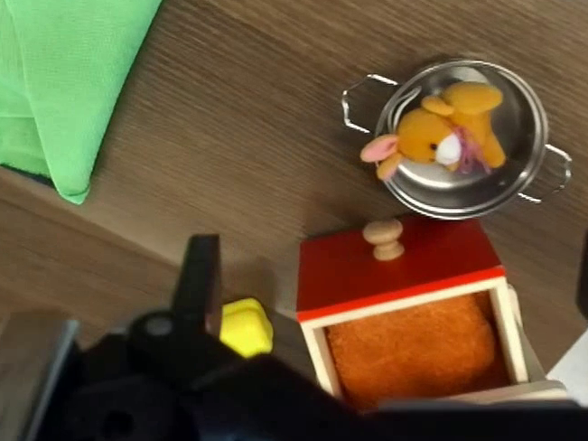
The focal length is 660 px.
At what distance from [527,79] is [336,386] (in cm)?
21.2

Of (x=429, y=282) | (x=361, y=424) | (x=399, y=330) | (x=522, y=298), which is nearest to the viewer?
(x=361, y=424)

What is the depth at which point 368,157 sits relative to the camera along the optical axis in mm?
370

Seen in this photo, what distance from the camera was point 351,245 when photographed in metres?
0.409

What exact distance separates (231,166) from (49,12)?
0.470 feet

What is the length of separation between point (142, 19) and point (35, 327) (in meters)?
0.304

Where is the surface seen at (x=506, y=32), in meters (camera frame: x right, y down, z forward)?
(0.124, -0.110, 0.381)

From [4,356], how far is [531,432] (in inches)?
3.10

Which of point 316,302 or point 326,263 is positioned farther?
point 326,263

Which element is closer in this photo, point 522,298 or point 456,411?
point 456,411

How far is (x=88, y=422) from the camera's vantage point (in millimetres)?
113

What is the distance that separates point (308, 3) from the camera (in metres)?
0.382

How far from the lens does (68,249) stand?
18.55 inches

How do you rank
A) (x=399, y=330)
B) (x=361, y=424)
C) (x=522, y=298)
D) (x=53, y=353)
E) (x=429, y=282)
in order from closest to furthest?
(x=361, y=424) → (x=53, y=353) → (x=429, y=282) → (x=399, y=330) → (x=522, y=298)

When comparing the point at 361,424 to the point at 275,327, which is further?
the point at 275,327

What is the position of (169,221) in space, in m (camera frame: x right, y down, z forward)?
(-0.086, 0.001, 0.455)

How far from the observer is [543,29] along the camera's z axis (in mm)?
378

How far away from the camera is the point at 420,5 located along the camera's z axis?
378 mm

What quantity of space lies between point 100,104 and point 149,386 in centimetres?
32.0

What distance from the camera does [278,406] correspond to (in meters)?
0.088

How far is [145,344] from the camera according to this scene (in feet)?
0.360

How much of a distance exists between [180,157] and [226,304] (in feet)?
0.380

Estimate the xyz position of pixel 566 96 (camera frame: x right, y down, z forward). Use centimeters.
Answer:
(16.4, -7.5, 39.5)
